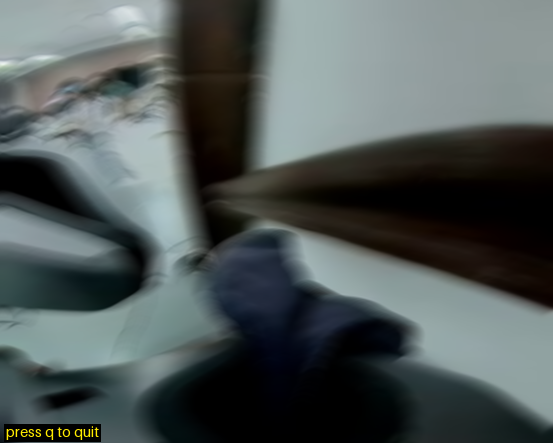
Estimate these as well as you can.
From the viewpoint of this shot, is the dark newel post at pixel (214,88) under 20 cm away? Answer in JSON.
{"result": false}
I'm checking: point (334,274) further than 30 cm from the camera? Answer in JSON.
{"result": false}
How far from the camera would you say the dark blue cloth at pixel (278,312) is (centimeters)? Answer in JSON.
{"result_cm": 8.7}
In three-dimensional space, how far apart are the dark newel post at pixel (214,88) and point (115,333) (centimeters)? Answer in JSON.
{"result_cm": 135.2}
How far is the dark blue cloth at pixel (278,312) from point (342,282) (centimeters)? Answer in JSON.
{"result_cm": 17.8}
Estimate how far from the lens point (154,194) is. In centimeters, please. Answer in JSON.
{"result_cm": 202.4}
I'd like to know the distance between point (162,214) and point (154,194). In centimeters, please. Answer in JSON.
{"result_cm": 45.8}
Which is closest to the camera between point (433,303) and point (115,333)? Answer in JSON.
{"result": "point (433,303)"}
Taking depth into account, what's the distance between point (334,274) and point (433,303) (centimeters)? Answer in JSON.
{"result_cm": 13.3}
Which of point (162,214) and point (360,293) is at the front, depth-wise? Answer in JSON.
{"result": "point (360,293)"}
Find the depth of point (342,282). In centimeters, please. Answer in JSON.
{"result_cm": 23.9}
